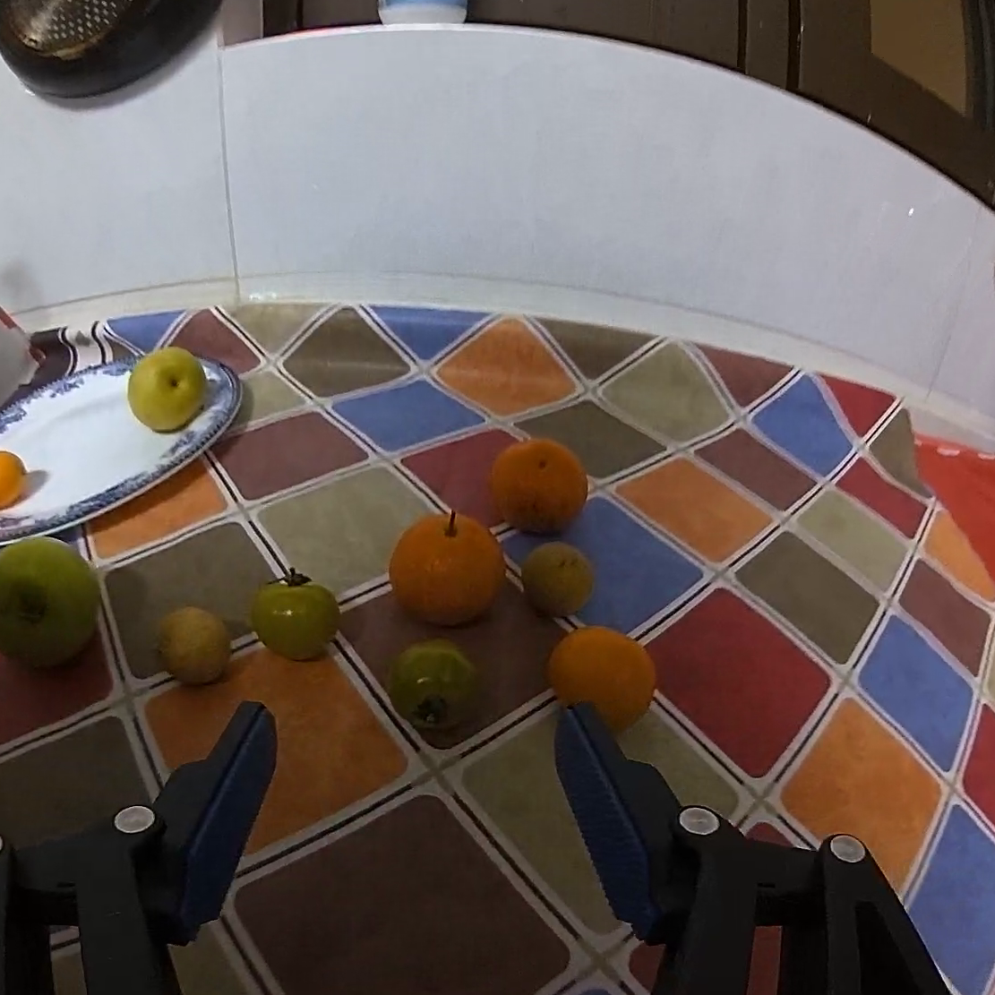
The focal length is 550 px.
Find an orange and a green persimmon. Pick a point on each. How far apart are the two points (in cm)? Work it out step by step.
Orange: at (599, 674), depth ≈ 15.8 cm
Green persimmon: at (433, 685), depth ≈ 15.8 cm
Offset in the image plane ≈ 5.1 cm
Depth offset = 15.8 - 15.8 = 0.0 cm
Straight-line distance = √(offset in the image plane² + depth offset²) = √(5.1² + 0.0²) = 5.1 cm
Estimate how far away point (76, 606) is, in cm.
17.0
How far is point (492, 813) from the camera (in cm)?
15.0
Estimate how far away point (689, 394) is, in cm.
32.6
